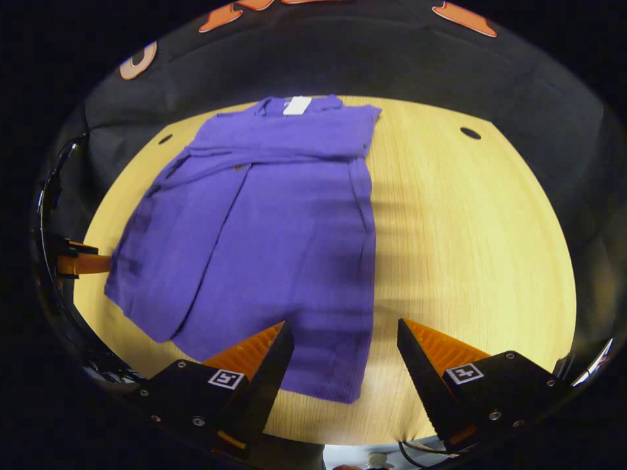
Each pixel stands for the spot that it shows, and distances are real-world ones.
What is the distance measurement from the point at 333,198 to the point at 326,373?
218 mm

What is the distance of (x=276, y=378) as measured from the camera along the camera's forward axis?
0.312 feet

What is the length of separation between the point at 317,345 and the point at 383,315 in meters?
0.072

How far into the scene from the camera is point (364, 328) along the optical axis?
0.175 metres

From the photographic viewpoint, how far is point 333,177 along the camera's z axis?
0.261 metres

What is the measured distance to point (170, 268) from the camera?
0.224m

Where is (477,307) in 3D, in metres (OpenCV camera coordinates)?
(0.176, 0.090, 0.163)

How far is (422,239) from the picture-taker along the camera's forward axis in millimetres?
212

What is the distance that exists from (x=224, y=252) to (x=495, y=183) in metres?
0.440

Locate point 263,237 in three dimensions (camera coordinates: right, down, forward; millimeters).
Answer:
(-58, 3, 236)

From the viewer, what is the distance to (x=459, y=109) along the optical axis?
1.277ft

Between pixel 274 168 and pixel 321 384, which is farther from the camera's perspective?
pixel 274 168

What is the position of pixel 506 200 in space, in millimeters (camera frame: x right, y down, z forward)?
(316, -70, 232)

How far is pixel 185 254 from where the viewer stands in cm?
23.3

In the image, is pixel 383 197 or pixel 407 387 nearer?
pixel 407 387

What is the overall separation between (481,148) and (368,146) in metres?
0.274

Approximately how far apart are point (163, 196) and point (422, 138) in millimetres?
487

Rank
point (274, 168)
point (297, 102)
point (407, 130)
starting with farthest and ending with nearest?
point (297, 102)
point (407, 130)
point (274, 168)

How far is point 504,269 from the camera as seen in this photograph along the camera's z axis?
0.179m

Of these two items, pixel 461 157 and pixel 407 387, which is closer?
pixel 407 387

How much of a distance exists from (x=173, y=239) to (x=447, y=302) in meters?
0.350

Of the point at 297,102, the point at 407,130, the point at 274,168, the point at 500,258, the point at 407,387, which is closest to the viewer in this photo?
the point at 407,387

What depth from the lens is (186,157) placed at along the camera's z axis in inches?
12.99
